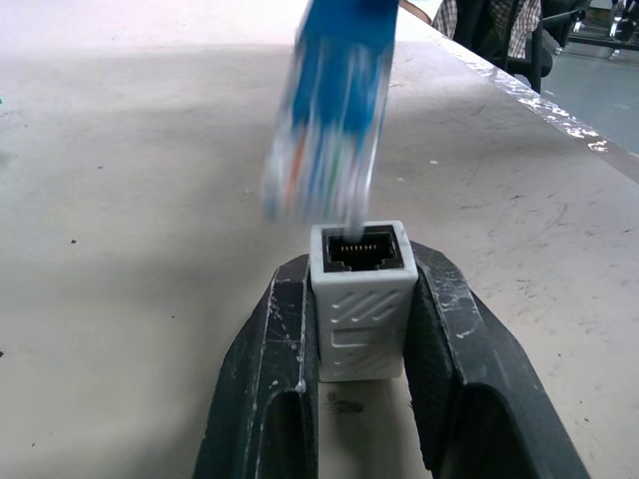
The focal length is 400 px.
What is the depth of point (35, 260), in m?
0.118
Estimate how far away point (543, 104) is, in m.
0.235
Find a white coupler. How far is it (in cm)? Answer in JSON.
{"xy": [361, 309], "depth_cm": 7.8}
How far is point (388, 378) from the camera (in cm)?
9.2
